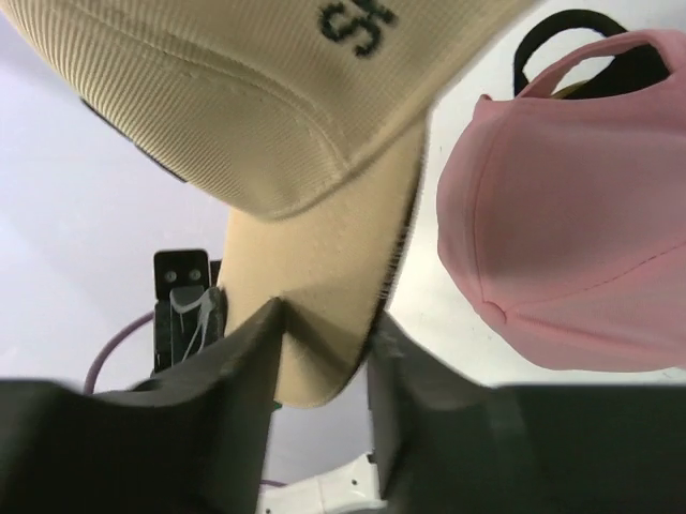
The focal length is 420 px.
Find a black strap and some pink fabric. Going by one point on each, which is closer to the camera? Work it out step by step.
Black strap: pixel (575, 18), depth ≈ 21.9 cm
Pink fabric: pixel (561, 202), depth ≈ 18.1 cm
Compare the depths: 18.1 < 21.9
Closer to the camera: pink fabric
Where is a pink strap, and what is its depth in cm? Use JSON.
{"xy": [668, 42], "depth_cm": 17.1}
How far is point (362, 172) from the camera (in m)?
0.11
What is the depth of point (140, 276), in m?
0.76
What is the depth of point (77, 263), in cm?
71.9
